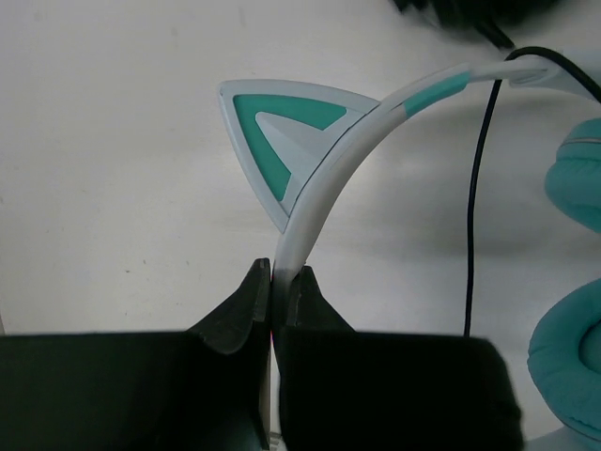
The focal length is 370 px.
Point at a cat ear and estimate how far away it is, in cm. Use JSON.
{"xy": [285, 124], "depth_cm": 12.1}
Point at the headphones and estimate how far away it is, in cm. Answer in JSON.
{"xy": [301, 136], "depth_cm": 12.1}
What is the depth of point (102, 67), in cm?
33.9
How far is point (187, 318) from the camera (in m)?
0.369
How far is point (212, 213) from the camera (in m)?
0.334
